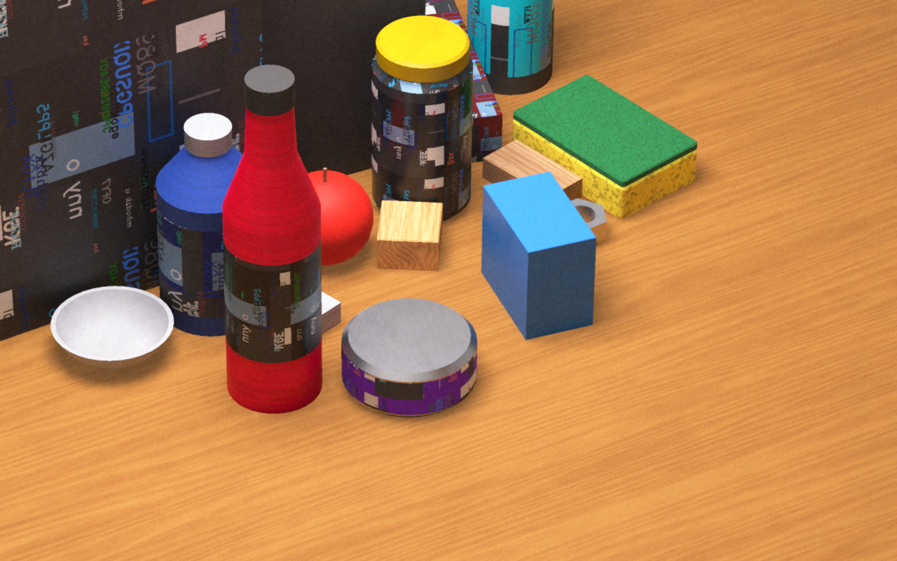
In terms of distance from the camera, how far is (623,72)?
9.278ft

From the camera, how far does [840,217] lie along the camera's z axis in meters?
2.692

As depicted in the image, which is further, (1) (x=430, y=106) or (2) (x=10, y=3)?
(1) (x=430, y=106)

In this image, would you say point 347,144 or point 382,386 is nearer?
point 382,386

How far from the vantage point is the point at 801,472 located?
2.477 metres

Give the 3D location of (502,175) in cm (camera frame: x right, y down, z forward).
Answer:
(3.6, -7.0, 270.7)

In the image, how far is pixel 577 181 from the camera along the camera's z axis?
2.695m

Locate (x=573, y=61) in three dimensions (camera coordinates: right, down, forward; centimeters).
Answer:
(8.8, -15.4, 283.9)

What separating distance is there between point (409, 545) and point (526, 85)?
49.1 centimetres

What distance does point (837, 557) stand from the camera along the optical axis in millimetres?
2413

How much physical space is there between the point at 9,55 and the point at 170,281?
0.654 ft

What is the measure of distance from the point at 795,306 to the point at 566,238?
168 millimetres

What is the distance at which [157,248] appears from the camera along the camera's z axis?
8.537 ft

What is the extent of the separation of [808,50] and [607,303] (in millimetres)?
335

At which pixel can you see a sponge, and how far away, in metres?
[608,144], 2.699 metres

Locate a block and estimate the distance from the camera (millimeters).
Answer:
(409, 235), 2628 millimeters

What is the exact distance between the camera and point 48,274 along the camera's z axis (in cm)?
256.3

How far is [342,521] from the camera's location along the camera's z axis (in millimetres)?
2434
